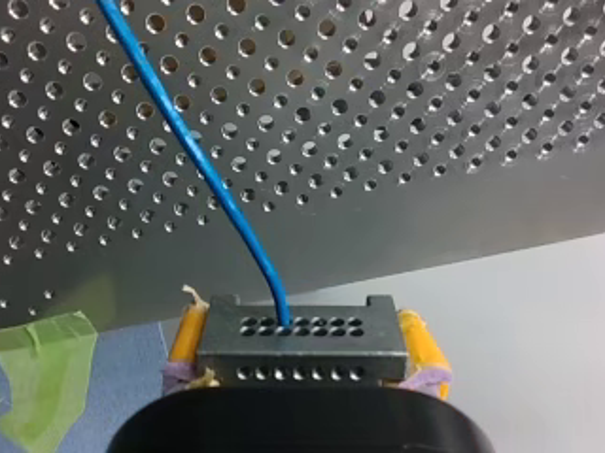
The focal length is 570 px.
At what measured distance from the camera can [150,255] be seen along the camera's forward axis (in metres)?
0.35

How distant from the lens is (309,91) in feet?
0.98

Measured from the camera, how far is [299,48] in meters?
0.29

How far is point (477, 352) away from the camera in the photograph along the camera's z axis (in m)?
0.41

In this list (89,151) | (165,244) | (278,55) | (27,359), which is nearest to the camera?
(278,55)

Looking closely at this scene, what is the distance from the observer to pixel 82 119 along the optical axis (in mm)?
300

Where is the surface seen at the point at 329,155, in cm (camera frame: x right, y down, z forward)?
(1.5, -4.0, 32.1)

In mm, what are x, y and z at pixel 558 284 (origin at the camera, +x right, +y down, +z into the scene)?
(170, 38, 381)

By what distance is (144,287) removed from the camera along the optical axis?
360 millimetres

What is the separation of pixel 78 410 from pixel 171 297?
0.09m

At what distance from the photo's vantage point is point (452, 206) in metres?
0.34

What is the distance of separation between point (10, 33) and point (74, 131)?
5.5 cm

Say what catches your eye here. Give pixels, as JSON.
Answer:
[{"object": "connector", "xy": [309, 361]}]

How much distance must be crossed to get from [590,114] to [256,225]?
0.20 metres

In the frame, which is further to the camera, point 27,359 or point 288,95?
point 27,359

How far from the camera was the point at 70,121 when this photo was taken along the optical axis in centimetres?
30.6

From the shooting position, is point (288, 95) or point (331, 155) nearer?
point (288, 95)

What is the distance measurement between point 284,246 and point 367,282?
0.203 feet
